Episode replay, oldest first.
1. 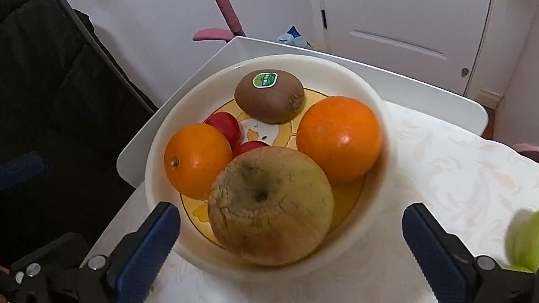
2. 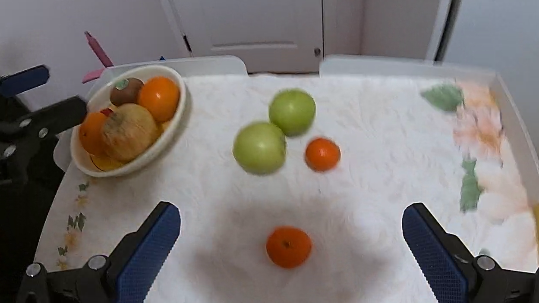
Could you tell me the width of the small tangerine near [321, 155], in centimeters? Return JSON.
{"value_cm": 3.6}
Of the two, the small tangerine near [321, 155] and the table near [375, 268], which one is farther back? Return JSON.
{"value": "small tangerine"}
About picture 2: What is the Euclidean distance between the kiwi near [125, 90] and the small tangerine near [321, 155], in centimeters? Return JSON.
{"value_cm": 29.1}
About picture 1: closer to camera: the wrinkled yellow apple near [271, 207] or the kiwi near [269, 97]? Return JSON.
{"value": "wrinkled yellow apple"}
